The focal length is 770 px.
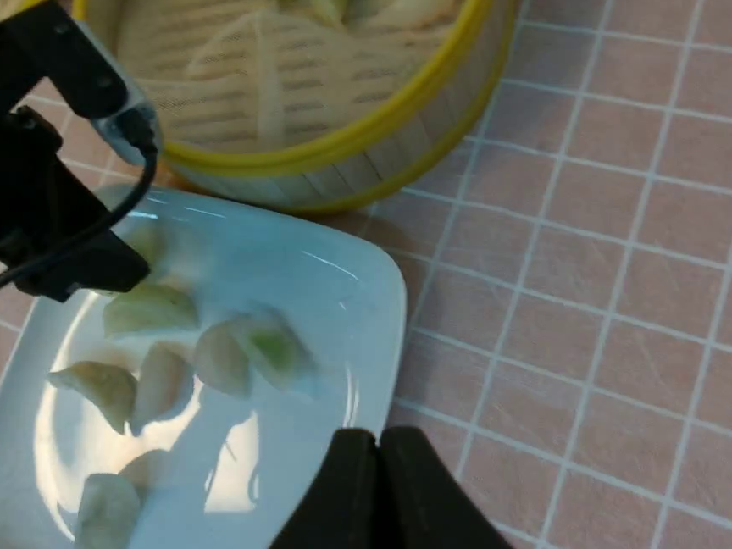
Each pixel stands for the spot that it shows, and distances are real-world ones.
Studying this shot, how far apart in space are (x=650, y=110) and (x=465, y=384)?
7.09 inches

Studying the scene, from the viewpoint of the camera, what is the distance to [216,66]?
461mm

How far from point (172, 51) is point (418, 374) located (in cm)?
25.5

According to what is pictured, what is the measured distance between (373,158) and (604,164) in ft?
0.414

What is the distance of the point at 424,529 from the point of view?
84mm

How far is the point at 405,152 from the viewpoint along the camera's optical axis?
42.2 centimetres

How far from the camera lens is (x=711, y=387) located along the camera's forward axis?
0.373 m

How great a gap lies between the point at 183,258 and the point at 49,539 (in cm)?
18.4

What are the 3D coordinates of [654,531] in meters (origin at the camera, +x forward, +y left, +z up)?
(0.360, -0.134, -0.120)

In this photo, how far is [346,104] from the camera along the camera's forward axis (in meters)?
0.419

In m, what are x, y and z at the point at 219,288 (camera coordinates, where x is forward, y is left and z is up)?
(0.468, 0.089, -0.009)

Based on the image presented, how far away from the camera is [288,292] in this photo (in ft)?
1.472

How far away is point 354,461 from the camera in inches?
3.97

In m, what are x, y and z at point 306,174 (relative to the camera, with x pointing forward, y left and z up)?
(0.412, 0.032, 0.053)

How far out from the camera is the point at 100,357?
485mm

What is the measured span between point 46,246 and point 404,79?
0.203 m

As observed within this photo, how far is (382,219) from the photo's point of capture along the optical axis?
45.2 cm

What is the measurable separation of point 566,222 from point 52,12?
0.908 ft
